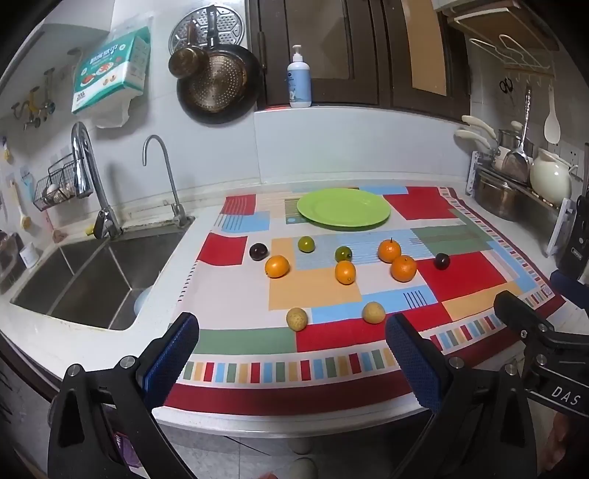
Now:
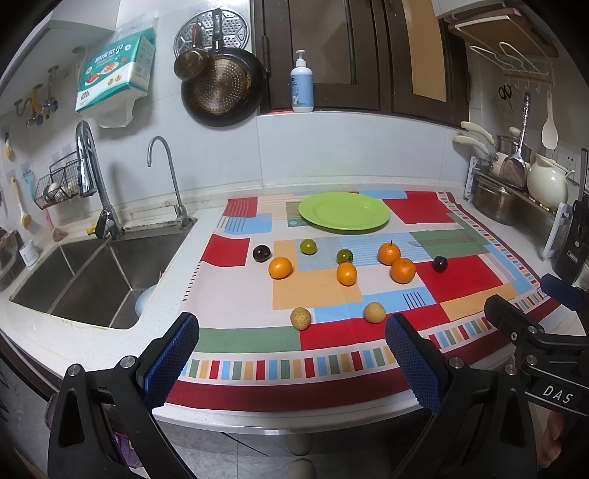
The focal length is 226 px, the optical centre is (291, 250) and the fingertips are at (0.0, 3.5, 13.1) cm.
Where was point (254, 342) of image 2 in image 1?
[250, 343]
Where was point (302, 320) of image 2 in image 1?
[299, 321]
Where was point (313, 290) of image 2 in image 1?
[310, 289]
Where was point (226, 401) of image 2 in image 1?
[221, 404]
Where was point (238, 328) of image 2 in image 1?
[233, 329]
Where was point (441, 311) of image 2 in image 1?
[443, 310]
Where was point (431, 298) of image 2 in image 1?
[433, 297]
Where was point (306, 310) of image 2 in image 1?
[302, 310]
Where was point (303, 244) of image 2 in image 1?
[301, 242]
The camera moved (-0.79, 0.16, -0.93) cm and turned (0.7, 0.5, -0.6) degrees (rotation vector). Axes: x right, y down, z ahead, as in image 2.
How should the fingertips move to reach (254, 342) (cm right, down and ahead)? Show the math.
Same point in image 1: (250, 343)
Lens distortion: small
Without the rotation = (250, 343) rotated by (-0.7, -0.5, 0.6) degrees = (247, 346)
Parallax in x = 247 - 254 = -7 px, too small to triangulate
Depth ~ 25.3 cm
Right of the camera ~ -4.4 cm
Down from the camera ~ 11.0 cm
From the fingertips = (right, down, depth) - fingertips = (-4.4, 11.0, 25.3) - (0.0, 3.5, 13.1) = (-4.4, 7.5, 12.2) cm
Between the fingers? no
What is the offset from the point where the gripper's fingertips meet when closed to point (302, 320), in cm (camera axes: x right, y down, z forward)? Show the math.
Same point in image 1: (299, 321)
Lens distortion: small
Without the rotation = (299, 321) rotated by (-0.7, -0.5, 0.6) degrees = (296, 324)
Parallax in x = 296 - 302 = -6 px, too small to triangulate
Depth ~ 25.8 cm
Right of the camera ~ 1.3 cm
Down from the camera ~ 8.3 cm
From the fingertips = (right, down, depth) - fingertips = (1.3, 8.3, 25.8) - (0.0, 3.5, 13.1) = (1.3, 4.8, 12.7) cm
Between the fingers? no
